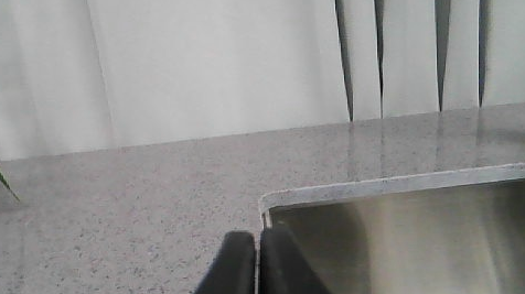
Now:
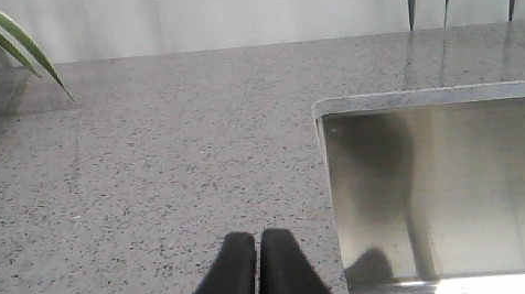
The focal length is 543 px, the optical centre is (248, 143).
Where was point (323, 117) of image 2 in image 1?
[270, 210]
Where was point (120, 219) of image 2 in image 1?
out of view
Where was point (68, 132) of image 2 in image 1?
[13, 236]
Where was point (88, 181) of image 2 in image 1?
[32, 289]
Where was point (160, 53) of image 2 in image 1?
[110, 147]
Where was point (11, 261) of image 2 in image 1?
out of view
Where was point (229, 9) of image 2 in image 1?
[178, 104]
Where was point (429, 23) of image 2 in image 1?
[367, 114]
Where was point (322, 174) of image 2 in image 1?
hidden
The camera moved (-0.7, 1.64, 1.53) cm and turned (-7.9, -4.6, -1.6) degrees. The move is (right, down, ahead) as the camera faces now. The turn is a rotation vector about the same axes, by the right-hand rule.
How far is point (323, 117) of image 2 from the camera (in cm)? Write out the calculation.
Same point in image 1: (270, 210)
Lens distortion: small
Without the rotation = (270, 210) rotated by (7.9, 4.6, 1.6) degrees = (313, 136)
Disparity in y = 136 − 117 = 19 px
Pixels from centre = 136 − 143 = -7 px
Depth = (focal length × move down − pixels from centre × move ahead) / disparity = (543 × 1.64 − (-7) × 1.53) / 19 = (890.52 − (-10.71)) / 19 = 901.23 / 19 = 47.4 cm
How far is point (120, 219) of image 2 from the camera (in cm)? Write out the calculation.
Same point in image 1: out of view, so can't triangulate
Depth ≈ 32.4 cm
